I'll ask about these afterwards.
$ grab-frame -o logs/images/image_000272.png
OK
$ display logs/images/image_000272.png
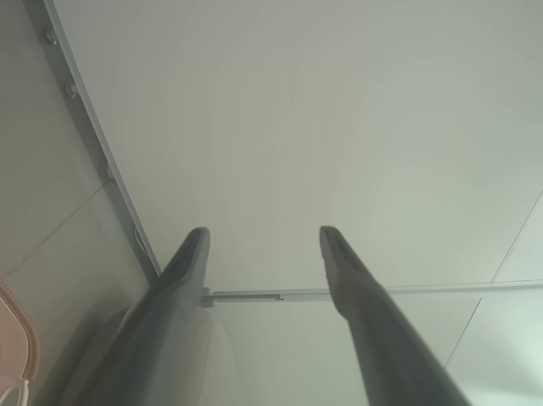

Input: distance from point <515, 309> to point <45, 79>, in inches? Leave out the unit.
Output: 60.1
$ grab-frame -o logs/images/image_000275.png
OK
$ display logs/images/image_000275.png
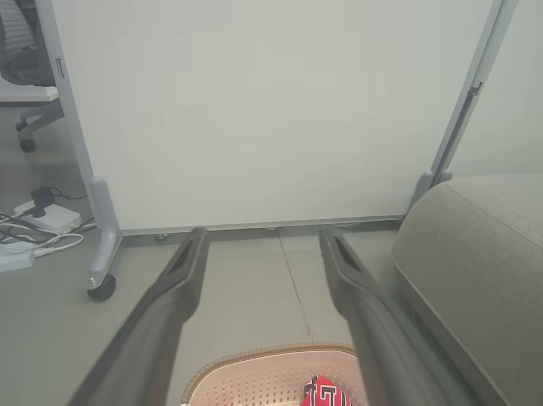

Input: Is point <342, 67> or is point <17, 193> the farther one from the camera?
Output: point <17, 193>
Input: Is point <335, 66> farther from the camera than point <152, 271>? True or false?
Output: false
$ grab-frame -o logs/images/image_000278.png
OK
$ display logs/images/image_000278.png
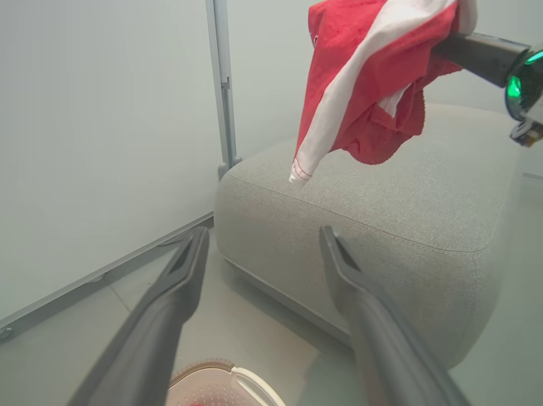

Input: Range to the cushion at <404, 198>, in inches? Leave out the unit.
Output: 17.0
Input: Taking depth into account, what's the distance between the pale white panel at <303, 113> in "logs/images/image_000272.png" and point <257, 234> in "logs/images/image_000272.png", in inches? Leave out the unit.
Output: 15.2
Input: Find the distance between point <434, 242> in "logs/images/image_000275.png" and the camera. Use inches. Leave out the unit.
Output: 21.0
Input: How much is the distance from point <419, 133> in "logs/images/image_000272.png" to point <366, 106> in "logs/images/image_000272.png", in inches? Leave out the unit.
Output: 5.5
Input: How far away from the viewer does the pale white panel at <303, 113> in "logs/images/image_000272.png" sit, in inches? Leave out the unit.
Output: 23.9
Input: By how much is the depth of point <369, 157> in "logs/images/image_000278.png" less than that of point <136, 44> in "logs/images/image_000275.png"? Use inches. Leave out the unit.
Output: 10.6
